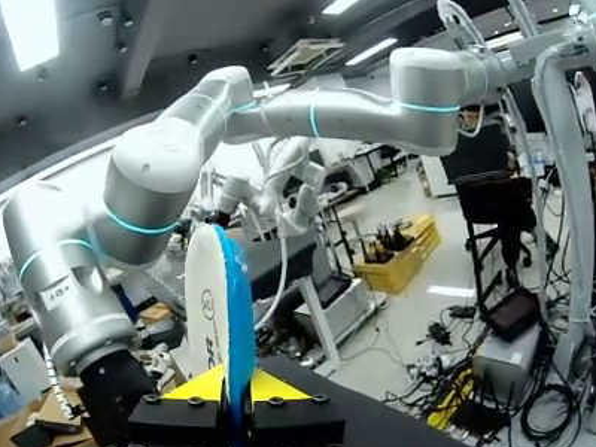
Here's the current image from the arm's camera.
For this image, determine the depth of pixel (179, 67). 4.3 m
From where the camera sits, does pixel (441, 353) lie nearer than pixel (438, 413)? no
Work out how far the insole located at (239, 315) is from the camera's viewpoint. 0.1 m
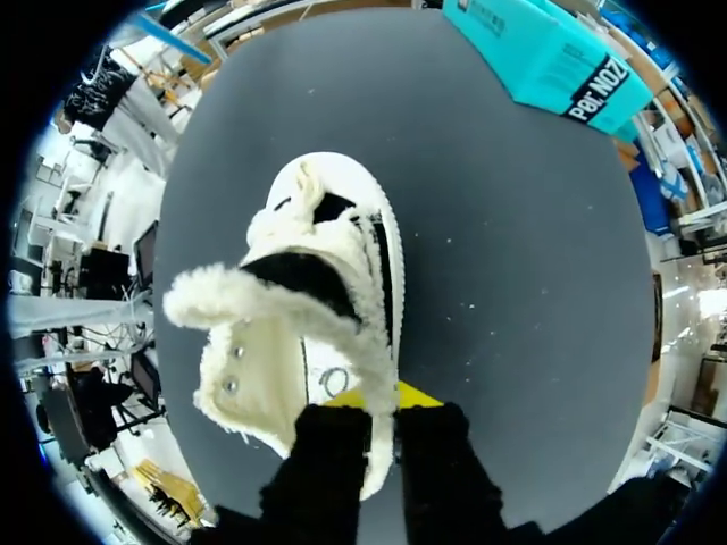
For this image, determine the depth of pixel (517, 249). 0.2 m
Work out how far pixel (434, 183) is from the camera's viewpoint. 0.2 m
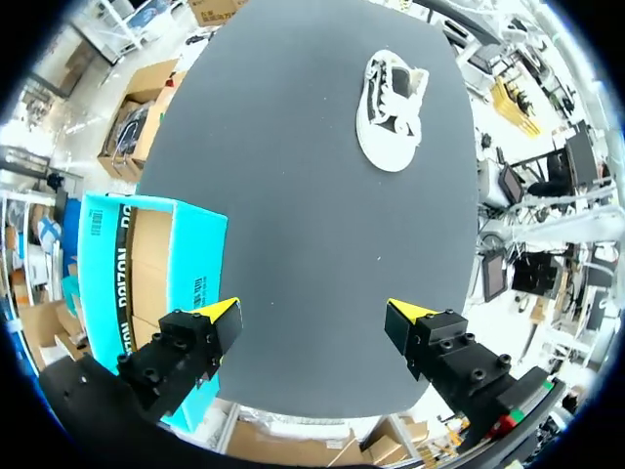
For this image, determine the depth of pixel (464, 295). 0.3 m
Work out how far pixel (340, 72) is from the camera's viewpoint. 0.3 m
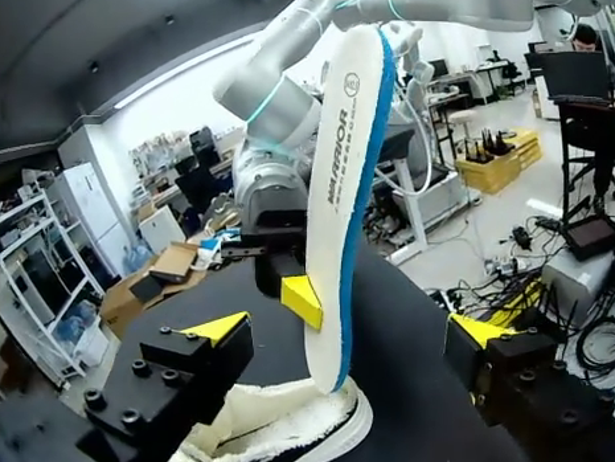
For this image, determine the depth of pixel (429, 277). 1.4 m
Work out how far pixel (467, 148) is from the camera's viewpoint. 1.9 m
